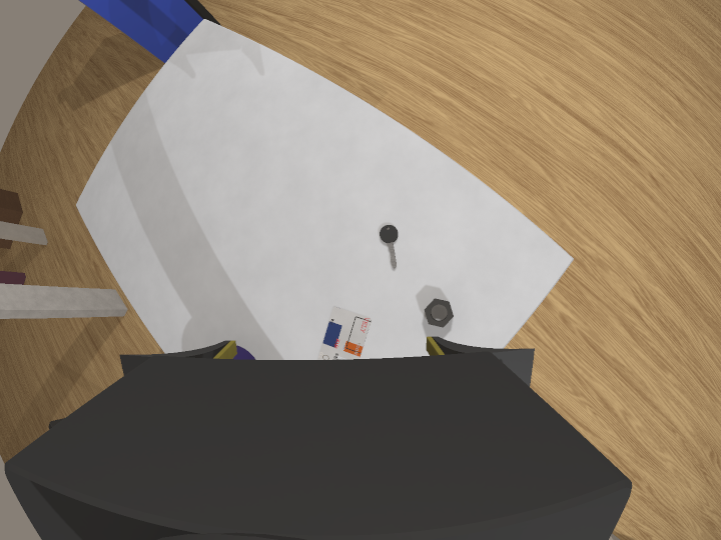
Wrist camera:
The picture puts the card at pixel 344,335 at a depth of 458 mm.
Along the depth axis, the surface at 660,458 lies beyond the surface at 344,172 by 437 mm.
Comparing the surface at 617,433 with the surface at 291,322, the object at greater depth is the surface at 617,433.
